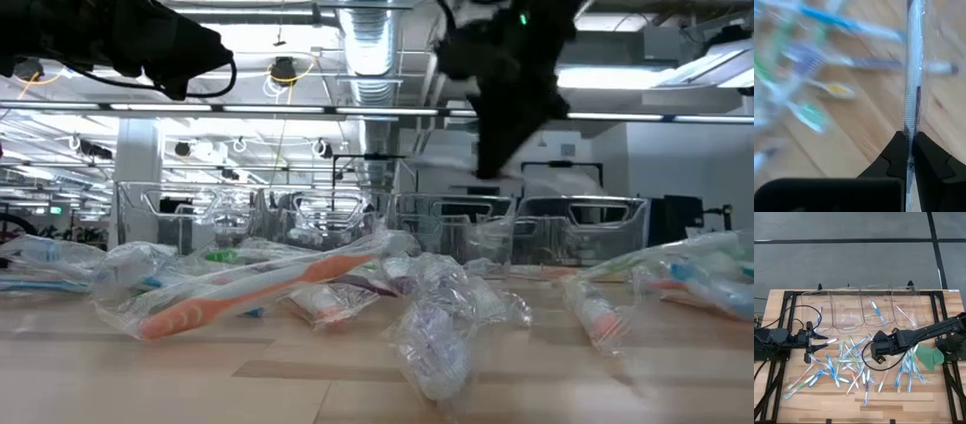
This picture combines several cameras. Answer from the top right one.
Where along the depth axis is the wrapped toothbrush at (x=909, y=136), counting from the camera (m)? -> 0.094 m
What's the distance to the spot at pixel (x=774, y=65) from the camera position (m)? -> 0.212 m
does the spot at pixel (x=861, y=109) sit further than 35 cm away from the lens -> No
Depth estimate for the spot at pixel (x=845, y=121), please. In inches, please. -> 8.5 in
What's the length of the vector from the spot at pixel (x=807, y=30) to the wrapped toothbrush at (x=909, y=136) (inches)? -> 6.9 in
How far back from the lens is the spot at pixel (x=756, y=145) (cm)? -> 21.8 cm
